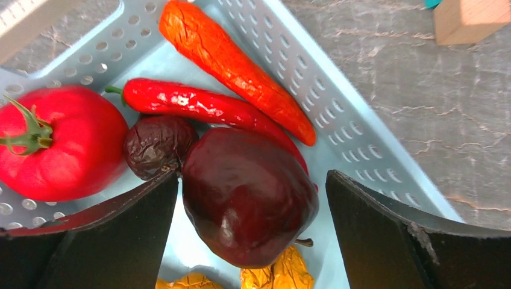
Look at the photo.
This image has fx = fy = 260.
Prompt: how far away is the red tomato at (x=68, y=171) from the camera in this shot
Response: 6.1 inches

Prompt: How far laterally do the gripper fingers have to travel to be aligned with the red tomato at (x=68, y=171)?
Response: Left: 4.3 inches

